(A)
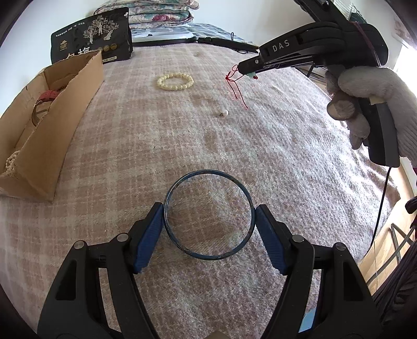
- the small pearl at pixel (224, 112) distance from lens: 7.8 inches.
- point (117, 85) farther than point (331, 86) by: 4.2 inches.
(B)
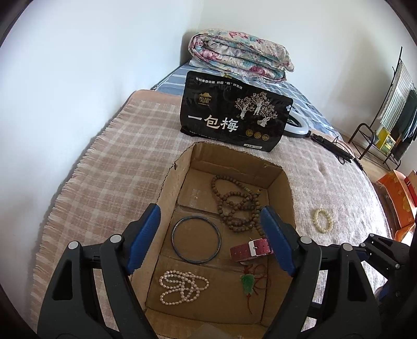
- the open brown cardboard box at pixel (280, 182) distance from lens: 9.9 inches.
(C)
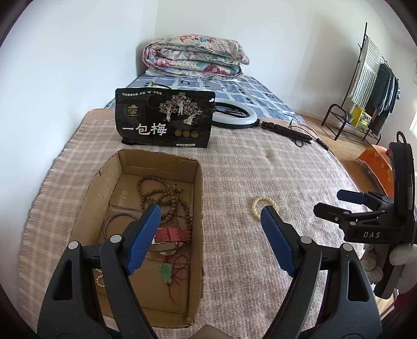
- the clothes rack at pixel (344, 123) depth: 52.0 inches.
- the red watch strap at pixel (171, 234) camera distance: 7.2 inches.
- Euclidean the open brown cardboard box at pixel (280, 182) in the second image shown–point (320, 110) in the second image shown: 73.9 inches.
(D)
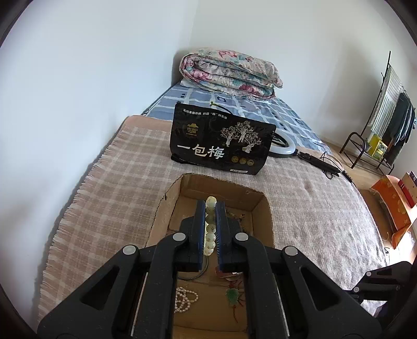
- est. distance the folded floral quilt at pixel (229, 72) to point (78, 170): 40.9 inches.
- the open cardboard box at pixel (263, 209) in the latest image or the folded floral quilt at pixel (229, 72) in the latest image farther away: The folded floral quilt.
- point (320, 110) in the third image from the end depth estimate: 59.7 inches.
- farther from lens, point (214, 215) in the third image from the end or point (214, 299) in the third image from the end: Point (214, 215) in the third image from the end.
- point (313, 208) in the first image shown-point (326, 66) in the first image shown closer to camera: Point (326, 66) in the first image shown.
